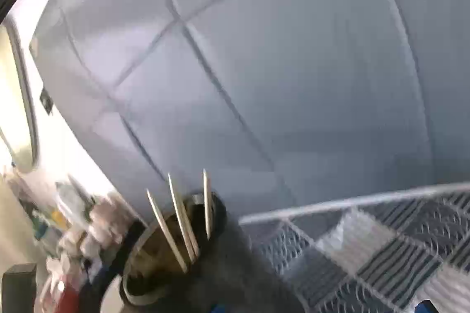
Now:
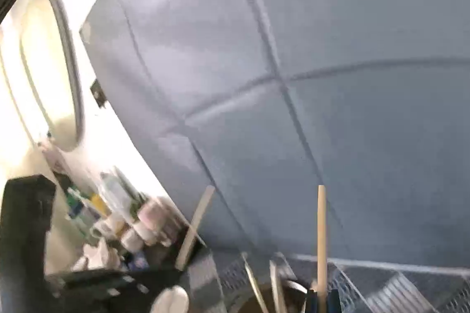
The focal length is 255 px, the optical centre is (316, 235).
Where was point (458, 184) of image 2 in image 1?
[377, 69]
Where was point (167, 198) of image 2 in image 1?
[114, 192]
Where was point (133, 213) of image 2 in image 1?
[86, 215]
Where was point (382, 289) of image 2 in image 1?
[335, 229]
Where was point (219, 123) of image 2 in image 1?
[139, 86]
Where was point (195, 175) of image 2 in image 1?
[131, 153]
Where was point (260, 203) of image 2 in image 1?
[190, 162]
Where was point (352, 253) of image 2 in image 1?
[296, 199]
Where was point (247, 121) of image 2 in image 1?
[160, 73]
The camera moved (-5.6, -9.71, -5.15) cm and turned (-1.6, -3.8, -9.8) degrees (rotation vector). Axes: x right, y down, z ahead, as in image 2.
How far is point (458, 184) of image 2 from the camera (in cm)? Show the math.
Match in image 1: (377, 69)
Lens distortion: too large to triangulate
Estimated depth ~ 24.6 cm
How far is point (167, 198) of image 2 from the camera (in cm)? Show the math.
Match in image 1: (114, 192)
Lens distortion: too large to triangulate
Estimated depth ~ 50.5 cm
